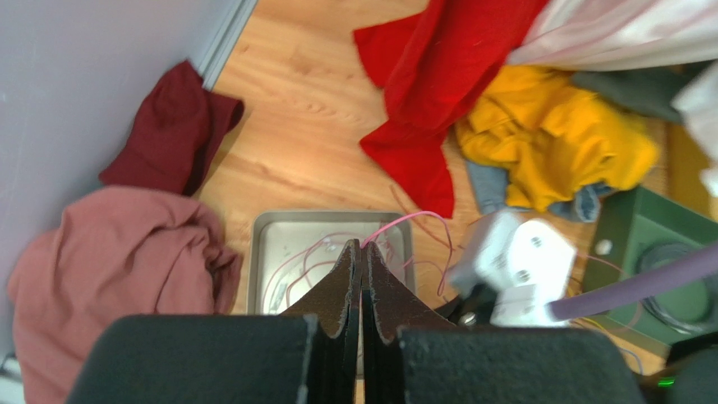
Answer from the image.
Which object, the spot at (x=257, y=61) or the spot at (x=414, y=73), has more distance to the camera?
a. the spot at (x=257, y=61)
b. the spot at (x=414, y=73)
a

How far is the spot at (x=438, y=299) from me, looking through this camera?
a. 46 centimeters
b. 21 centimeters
a

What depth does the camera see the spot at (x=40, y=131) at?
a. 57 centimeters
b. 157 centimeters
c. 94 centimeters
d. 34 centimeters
d

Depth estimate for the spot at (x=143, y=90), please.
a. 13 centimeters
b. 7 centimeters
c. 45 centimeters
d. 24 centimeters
c

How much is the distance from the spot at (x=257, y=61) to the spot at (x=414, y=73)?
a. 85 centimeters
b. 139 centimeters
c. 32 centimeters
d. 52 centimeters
c

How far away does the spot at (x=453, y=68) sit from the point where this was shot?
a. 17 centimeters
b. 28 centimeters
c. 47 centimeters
b

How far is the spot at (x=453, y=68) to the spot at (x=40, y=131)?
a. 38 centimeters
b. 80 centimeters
a

